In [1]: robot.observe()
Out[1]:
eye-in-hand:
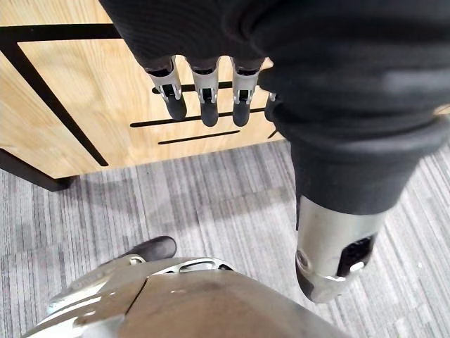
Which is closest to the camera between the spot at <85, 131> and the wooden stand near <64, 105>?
the wooden stand near <64, 105>

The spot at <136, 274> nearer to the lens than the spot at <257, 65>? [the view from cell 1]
no

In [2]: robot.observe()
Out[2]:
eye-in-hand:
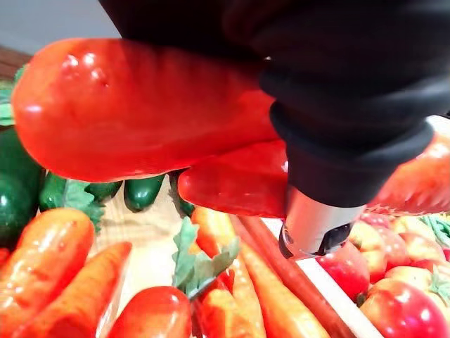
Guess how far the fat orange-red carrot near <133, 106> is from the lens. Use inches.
2.7 inches

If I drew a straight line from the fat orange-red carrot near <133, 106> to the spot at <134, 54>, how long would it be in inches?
0.6 inches

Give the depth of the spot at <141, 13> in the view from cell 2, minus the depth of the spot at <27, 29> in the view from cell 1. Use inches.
-5.1 inches

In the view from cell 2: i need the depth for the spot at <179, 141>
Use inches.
3.0 inches

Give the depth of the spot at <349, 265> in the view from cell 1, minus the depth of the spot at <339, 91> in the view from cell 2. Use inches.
1.6 inches

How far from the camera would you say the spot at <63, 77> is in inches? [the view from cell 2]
2.5 inches

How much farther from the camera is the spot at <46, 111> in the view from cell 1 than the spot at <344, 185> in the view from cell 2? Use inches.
9.0 inches

